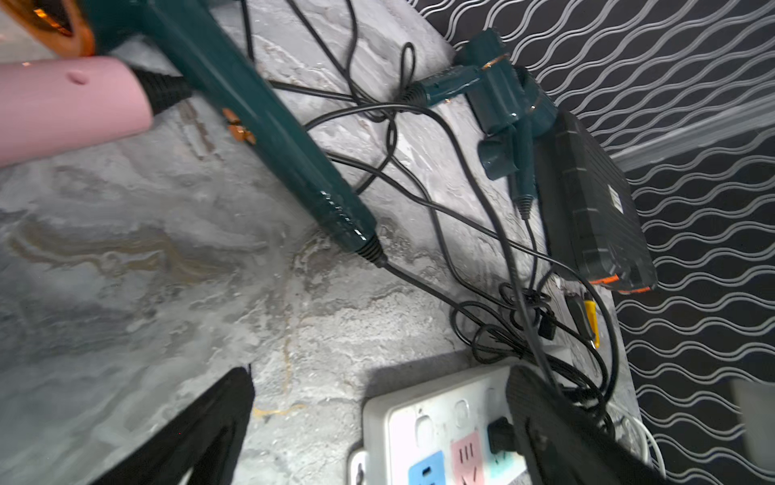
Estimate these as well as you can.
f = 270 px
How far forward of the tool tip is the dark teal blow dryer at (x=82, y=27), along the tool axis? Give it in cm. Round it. Approximately 8cm.
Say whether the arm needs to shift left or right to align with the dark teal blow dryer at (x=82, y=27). Left.
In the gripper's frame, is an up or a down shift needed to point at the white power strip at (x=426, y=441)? Down.
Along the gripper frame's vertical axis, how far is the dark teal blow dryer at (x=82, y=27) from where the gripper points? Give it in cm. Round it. Up by 11cm.
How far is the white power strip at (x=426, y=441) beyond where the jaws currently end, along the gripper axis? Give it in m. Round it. Approximately 0.04m.
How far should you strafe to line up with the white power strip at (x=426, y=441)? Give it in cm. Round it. Right by 3cm.
